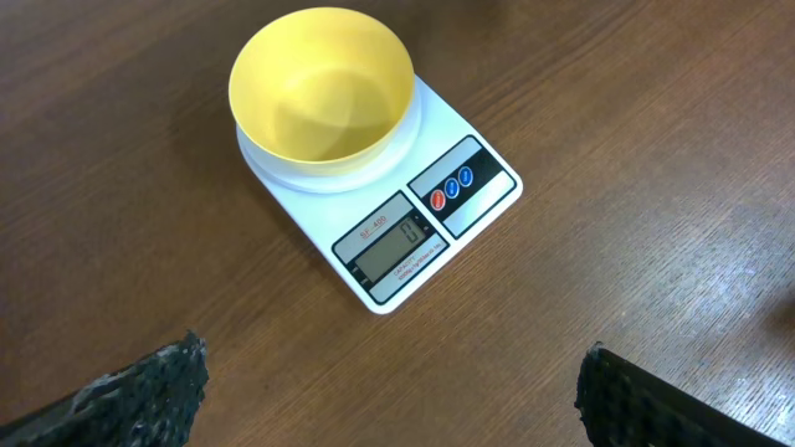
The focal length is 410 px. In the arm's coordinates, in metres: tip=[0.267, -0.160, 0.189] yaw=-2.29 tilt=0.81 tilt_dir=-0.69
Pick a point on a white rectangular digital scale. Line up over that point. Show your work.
White rectangular digital scale: pixel (386, 205)
Spot straight below the gripper: (402, 370)
Gap right in the picture ≈ -0.012 m
Gap up in the picture ≈ 0.115 m
Picture right, in the arm's axes = (cos(yaw), sin(yaw)) = (cos(-2.29), sin(-2.29)) = (-0.659, -0.752)
Picture up, in the arm's axes = (-sin(yaw), cos(yaw)) = (0.752, -0.659)
Move = gap right × picture right + gap up × picture up = -0.012 × (-0.659, -0.752) + 0.115 × (0.752, -0.659) = (0.094, -0.067) m
New position = tip + move = (0.267, -0.160) + (0.094, -0.067) = (0.361, -0.227) m
Distance to move = √(0.094² + (-0.067)²) = 0.115 m
Already lined up (within 0.02 m)? 0.115 ≥ 0.02, so no
